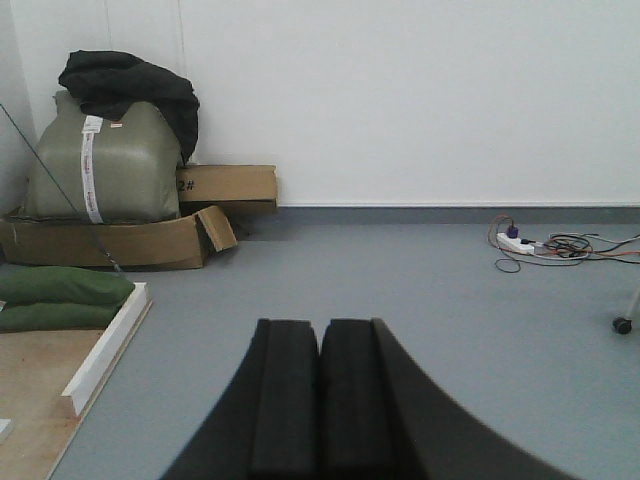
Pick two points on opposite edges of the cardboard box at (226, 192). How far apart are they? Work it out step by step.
Actual size ~ 24.4 cm
Endpoints: (226, 165), (226, 214)
Size in the image = 214 - 165 = 49 px
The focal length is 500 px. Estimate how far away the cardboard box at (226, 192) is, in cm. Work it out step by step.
Distance = focal length * actual size / size in the image = 500 * 24.4 / 49 = 249.0 cm
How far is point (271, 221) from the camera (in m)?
2.734
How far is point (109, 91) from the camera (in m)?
2.188
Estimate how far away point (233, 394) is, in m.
0.103
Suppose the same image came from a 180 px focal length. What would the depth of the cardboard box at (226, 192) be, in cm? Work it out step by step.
Distance = focal length * actual size / size in the image = 180 * 24.4 / 49 = 89.6 cm
